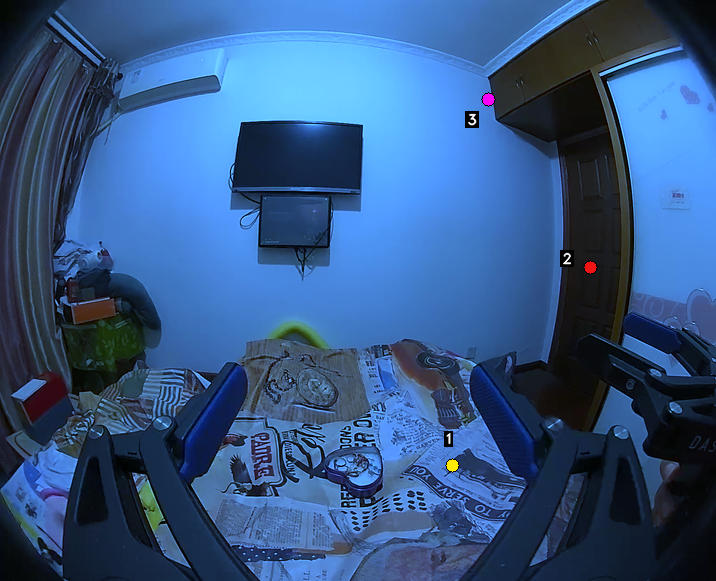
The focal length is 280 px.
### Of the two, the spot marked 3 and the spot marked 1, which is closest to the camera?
spot marked 1

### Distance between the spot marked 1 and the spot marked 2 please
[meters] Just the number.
1.99

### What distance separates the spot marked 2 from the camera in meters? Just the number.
1.51

